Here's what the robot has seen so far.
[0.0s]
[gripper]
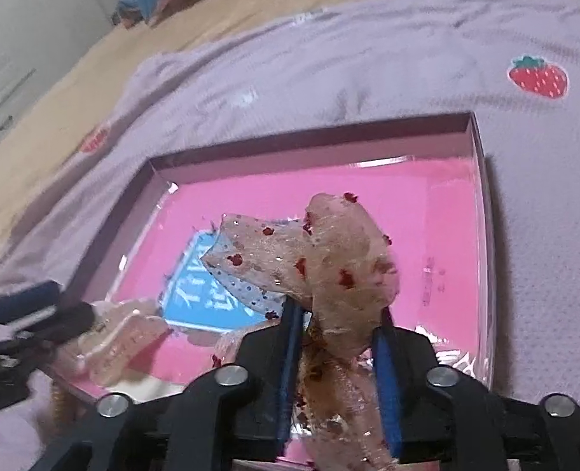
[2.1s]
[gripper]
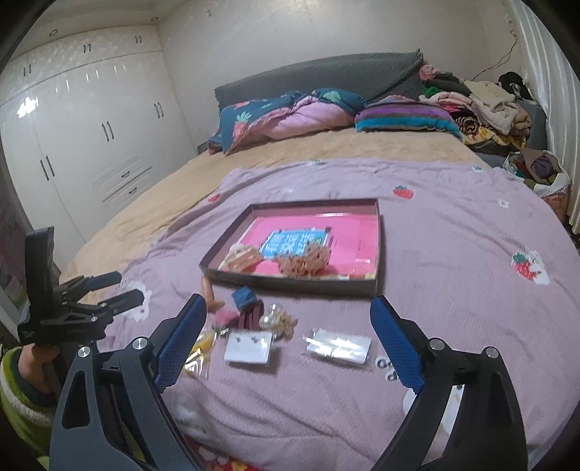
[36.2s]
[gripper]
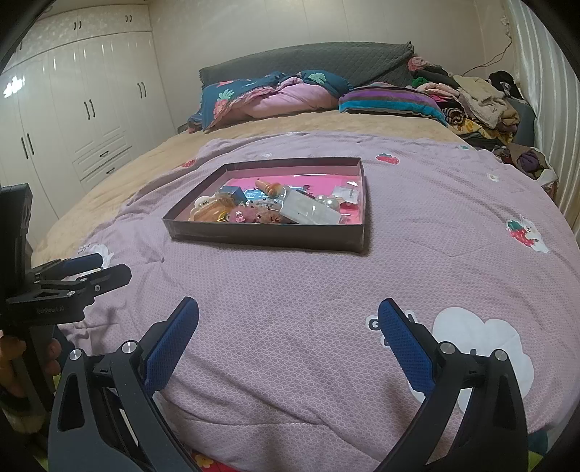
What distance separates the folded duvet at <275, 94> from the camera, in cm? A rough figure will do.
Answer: 119 centimeters
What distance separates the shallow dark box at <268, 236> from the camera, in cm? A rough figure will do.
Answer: 27 centimeters
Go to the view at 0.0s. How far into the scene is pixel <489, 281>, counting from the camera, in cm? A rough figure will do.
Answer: 17 centimeters
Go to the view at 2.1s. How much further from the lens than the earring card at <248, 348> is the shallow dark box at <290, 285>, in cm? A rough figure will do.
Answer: 7 centimeters
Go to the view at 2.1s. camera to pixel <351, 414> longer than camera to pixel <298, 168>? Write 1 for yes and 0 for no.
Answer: 0
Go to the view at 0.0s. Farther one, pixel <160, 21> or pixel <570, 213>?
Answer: pixel <160, 21>
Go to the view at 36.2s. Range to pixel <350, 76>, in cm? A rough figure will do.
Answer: 155 centimeters
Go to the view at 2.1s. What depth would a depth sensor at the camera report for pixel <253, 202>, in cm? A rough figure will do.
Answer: 62 centimeters
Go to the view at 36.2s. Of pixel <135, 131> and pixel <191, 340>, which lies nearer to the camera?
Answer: pixel <191, 340>
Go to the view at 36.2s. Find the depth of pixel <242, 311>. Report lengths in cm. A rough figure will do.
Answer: 21 centimeters
